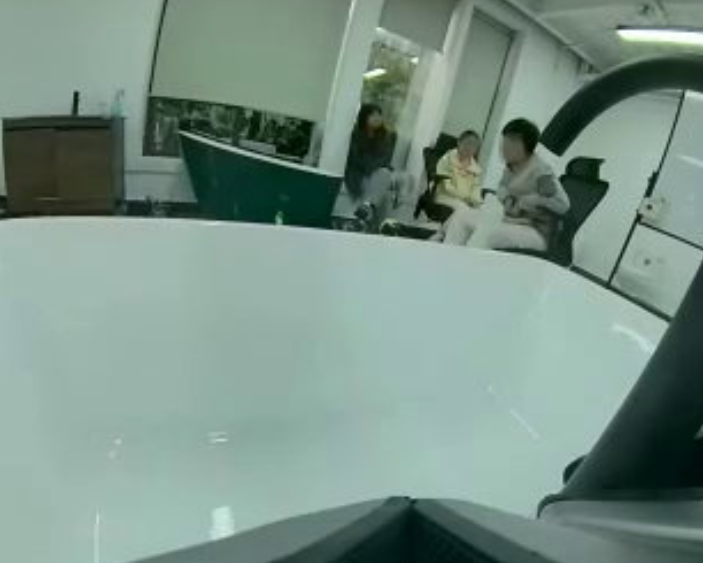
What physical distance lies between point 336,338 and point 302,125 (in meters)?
2.771

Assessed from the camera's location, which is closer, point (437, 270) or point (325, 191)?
point (437, 270)

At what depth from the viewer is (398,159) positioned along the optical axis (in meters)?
3.484

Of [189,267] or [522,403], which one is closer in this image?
[189,267]

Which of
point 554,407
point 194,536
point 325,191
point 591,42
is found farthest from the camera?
point 591,42

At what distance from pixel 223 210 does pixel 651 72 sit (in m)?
2.449

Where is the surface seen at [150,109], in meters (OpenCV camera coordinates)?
(-1.590, -1.374, 2.521)

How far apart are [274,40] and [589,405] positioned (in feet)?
10.582

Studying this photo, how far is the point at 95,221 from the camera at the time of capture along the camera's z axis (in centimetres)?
56.0

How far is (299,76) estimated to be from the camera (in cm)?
281.4

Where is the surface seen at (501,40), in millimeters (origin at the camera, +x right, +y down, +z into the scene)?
(1483, -2628, 3166)

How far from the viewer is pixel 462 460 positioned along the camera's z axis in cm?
72.6

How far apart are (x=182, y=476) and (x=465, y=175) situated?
2.931 m

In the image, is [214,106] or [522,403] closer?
[522,403]

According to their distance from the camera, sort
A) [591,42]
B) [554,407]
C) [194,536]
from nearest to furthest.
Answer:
1. [194,536]
2. [554,407]
3. [591,42]

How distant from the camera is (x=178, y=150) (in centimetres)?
276.4

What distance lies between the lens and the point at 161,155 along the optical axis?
2724 mm

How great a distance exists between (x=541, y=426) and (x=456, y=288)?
1.517ft

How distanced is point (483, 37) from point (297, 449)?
4.010m

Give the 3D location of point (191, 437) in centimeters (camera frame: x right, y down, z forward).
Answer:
(-35.2, 32.2, 67.6)

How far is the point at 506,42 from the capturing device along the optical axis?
319.1 cm

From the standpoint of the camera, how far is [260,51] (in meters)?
2.622

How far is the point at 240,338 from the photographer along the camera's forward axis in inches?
27.36
